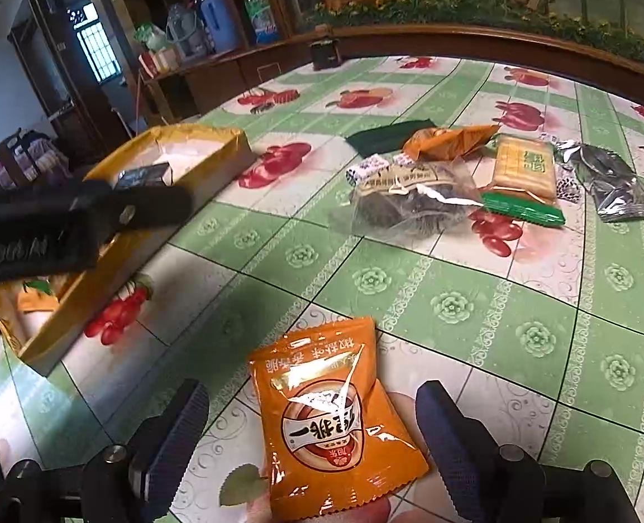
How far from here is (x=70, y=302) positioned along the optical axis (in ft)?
0.672

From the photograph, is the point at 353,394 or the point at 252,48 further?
the point at 252,48

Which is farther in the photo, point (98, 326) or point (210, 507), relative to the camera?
point (98, 326)

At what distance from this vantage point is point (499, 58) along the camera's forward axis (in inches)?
36.09

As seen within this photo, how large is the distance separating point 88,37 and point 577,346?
5.854 metres

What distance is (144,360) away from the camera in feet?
0.614

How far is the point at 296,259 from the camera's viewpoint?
0.722 feet

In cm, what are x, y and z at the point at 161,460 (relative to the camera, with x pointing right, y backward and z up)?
(-4.0, -6.8, -4.9)

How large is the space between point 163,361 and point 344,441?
0.396 feet

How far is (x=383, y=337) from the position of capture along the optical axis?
0.167 metres

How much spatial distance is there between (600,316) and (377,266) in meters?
0.137

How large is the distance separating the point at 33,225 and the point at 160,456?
6.9cm

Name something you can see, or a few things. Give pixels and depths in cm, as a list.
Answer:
- table (497,300): 16.5 cm
- yellow box (123,267): 24.2 cm
- orange snack packet (335,423): 13.0 cm

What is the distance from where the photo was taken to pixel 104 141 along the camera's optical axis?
306.8 cm

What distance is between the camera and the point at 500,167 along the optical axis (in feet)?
0.710

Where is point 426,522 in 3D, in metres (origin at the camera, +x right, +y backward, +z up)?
(0.042, -0.100, -0.099)

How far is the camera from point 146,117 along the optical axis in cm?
207.0

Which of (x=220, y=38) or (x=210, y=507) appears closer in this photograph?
(x=210, y=507)
